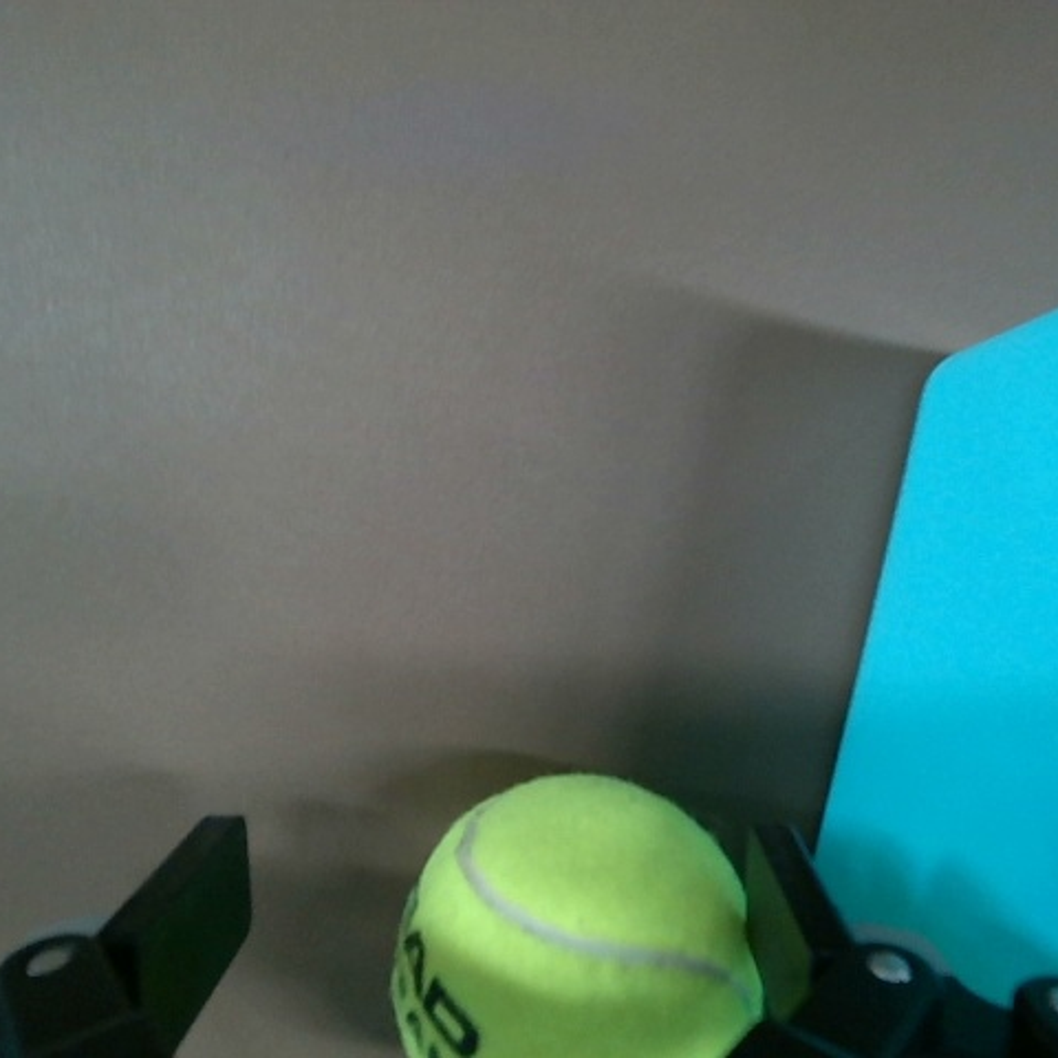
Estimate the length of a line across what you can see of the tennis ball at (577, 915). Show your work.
Physical size ~ 5.7 cm
Opposite edges: (404, 915), (746, 915)
Size in pixels = 746 - 404 = 342 px
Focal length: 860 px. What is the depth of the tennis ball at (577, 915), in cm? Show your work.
Distance from the camera = focal length * physical size / size in pixels = 860 * 5.7 / 342 = 14.3 cm
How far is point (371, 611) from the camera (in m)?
0.177
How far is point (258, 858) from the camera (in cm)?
17.4
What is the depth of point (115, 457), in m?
0.167
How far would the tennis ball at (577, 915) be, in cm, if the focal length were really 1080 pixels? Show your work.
Distance from the camera = focal length * physical size / size in pixels = 1080 * 5.7 / 342 = 18.0 cm
